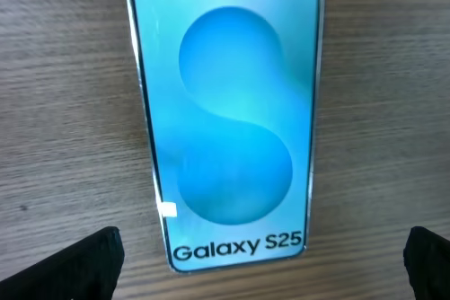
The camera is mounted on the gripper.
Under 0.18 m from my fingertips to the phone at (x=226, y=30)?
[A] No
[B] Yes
[B]
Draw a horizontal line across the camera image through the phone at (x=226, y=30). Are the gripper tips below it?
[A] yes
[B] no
[A]
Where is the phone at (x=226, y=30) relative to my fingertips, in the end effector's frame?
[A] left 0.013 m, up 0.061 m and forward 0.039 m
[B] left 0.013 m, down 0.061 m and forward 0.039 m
[A]
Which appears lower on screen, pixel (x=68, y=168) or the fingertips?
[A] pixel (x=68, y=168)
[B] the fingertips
[B]
